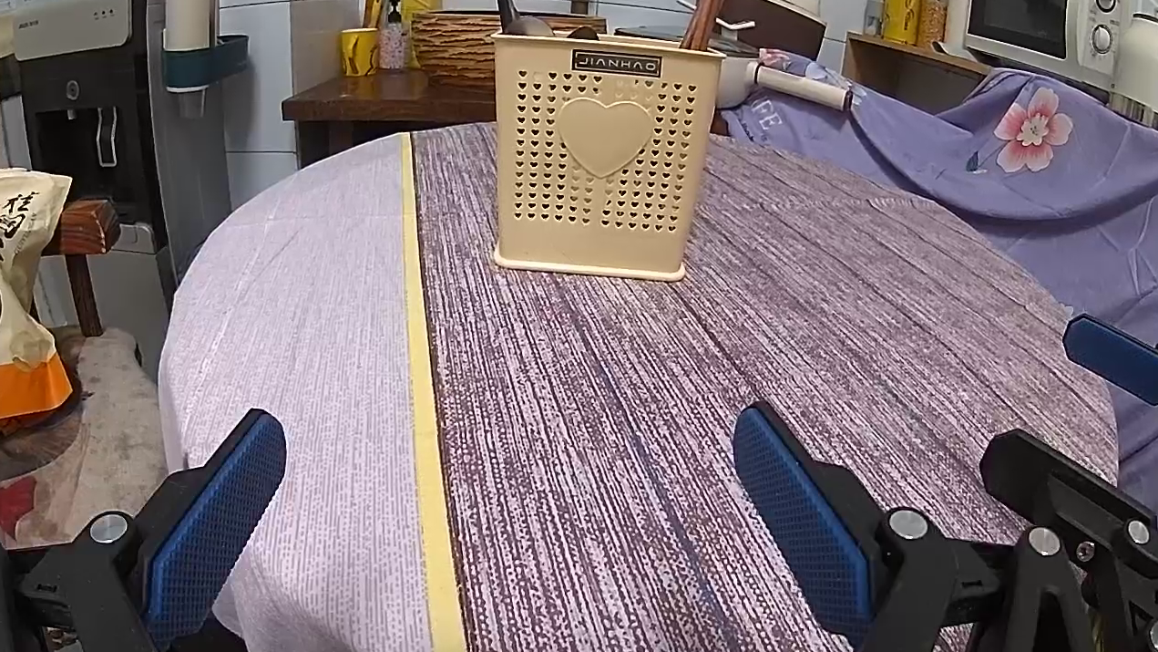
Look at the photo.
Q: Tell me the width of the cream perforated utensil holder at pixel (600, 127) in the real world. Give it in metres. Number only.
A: 0.131
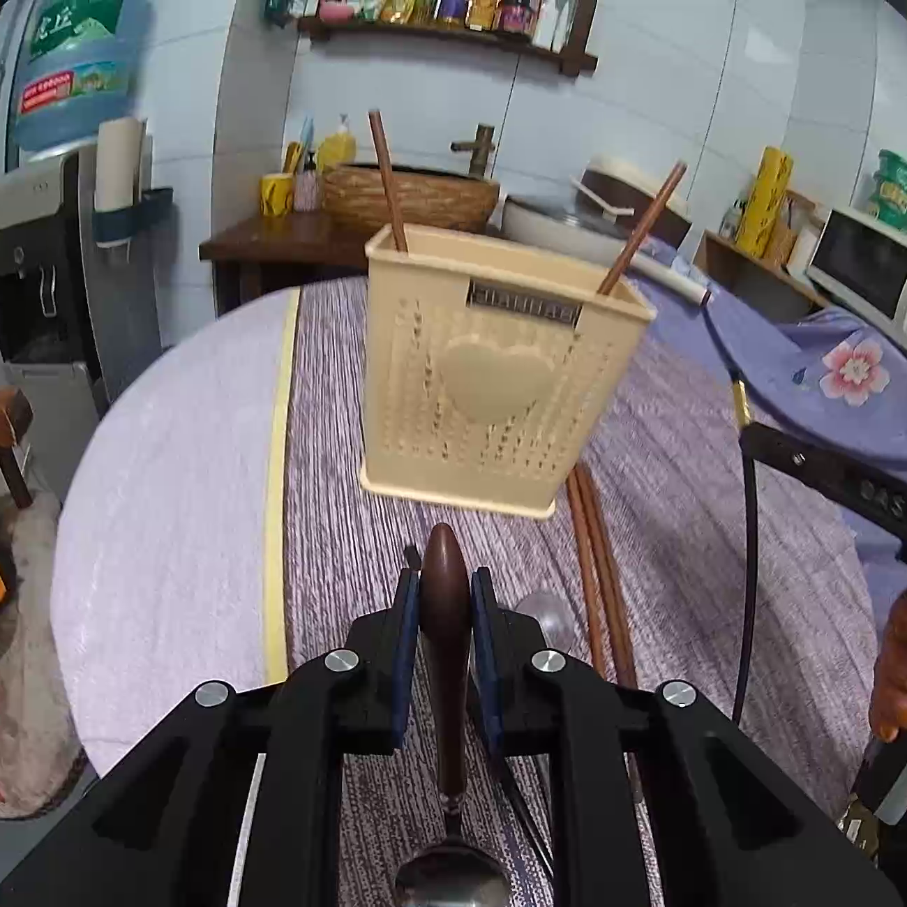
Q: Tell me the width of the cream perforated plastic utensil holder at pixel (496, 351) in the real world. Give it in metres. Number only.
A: 0.129
